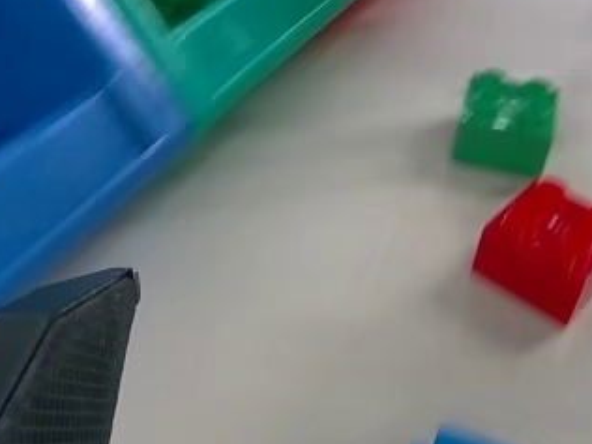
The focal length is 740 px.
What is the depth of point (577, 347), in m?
0.208
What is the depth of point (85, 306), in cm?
8.3
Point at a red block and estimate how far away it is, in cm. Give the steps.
Location: (549, 248)
Endpoints: (520, 297), (578, 198)
Apparent size = √((578 - 520)² + (297 - 198)²) = 115 px
True size ≈ 3.5 cm
Distance from the camera = focal length · true size / apparent size = 740 · 3.5 / 115 = 22.5 cm
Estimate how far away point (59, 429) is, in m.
0.073
